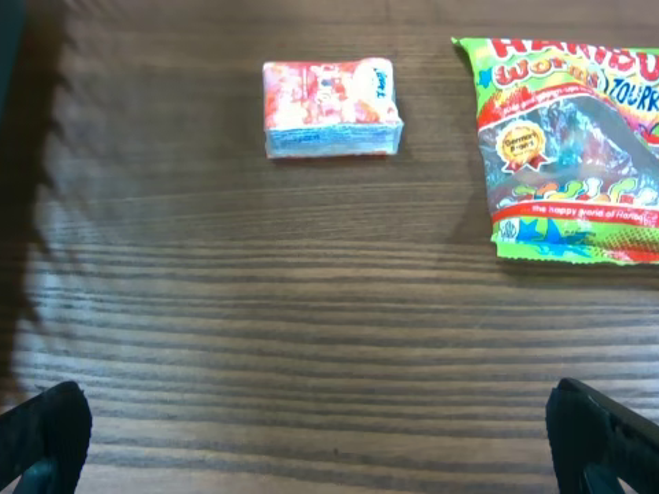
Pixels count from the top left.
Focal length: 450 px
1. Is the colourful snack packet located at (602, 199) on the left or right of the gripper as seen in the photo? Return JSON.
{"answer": "right"}
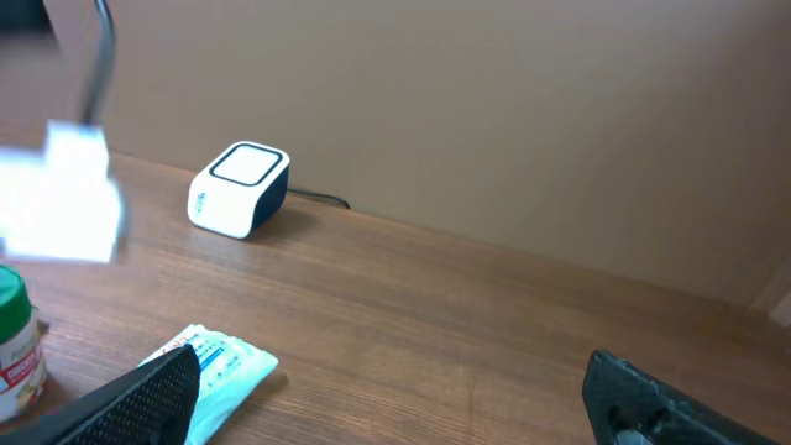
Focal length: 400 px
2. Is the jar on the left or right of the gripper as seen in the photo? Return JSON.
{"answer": "left"}
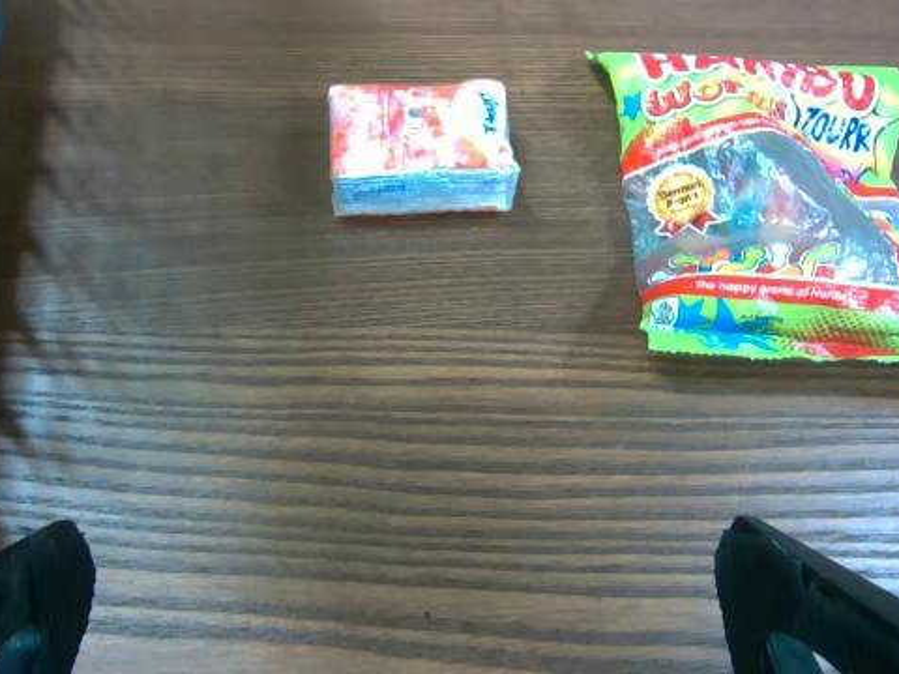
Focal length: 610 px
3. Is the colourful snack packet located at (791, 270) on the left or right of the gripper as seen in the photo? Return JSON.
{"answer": "right"}
